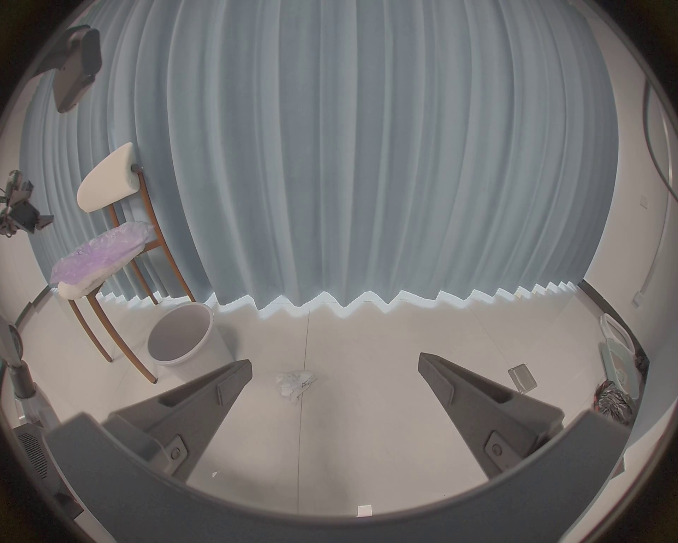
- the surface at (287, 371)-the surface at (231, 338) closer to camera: The surface at (287, 371)
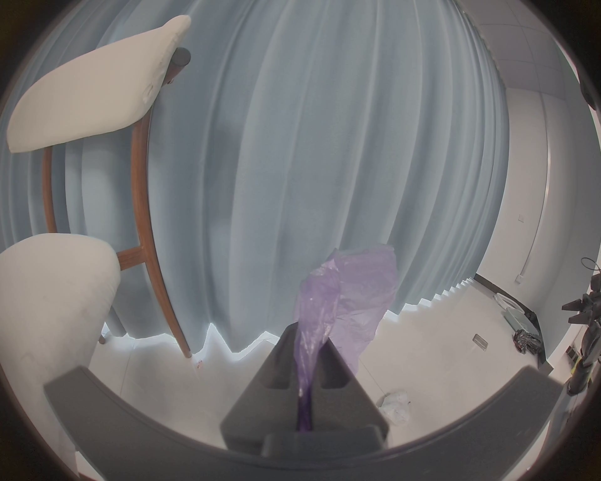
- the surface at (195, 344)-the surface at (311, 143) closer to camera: The surface at (311, 143)
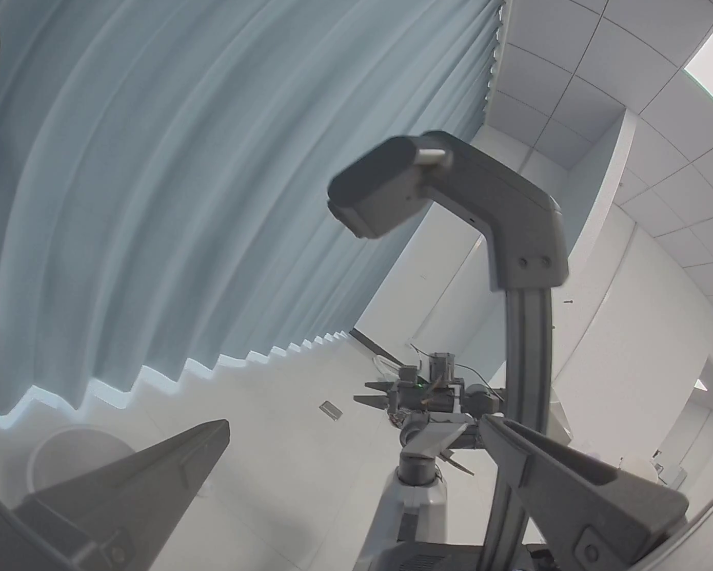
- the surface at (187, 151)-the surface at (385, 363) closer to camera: The surface at (187, 151)
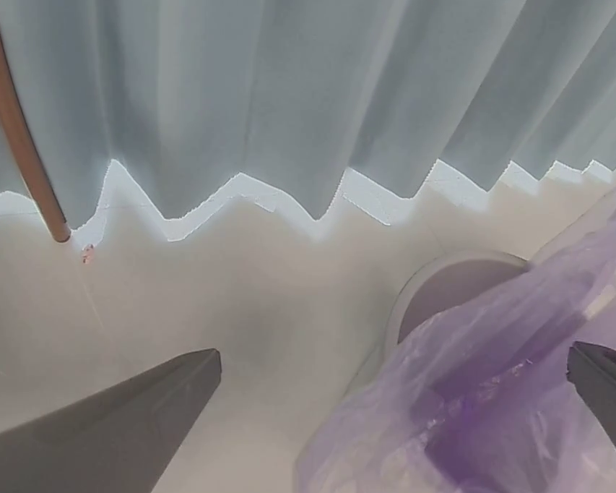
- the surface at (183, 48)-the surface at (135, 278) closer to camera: The surface at (183, 48)
